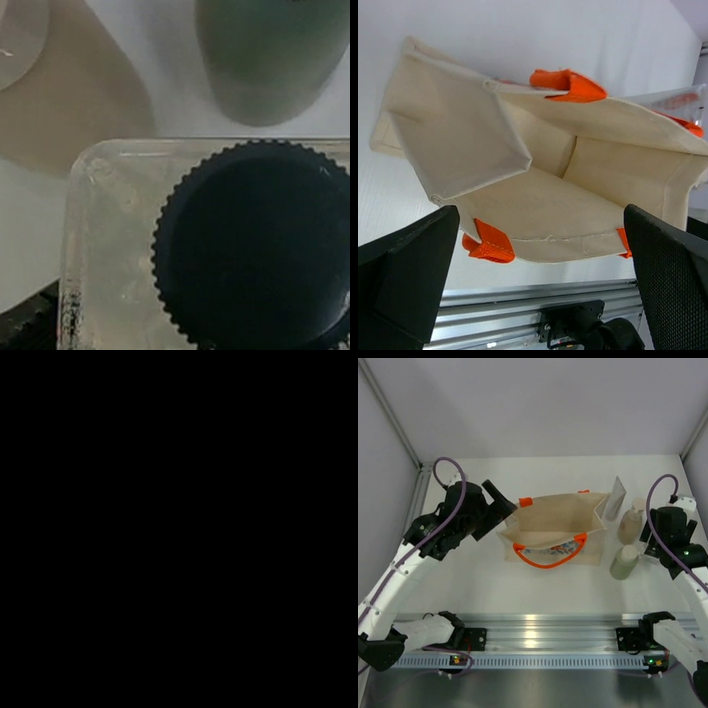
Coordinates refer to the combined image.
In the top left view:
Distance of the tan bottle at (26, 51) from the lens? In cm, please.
19.3 centimetres
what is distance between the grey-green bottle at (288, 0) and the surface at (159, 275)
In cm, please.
12.2 centimetres
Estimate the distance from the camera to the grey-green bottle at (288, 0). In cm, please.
19.4 centimetres
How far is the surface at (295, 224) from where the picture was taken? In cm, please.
9.8 centimetres
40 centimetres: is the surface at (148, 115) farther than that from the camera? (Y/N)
N
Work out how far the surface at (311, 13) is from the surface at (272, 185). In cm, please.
11.6 centimetres
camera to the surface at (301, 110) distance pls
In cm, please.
32.2 centimetres
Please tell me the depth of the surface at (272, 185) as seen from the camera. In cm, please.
10.0 centimetres
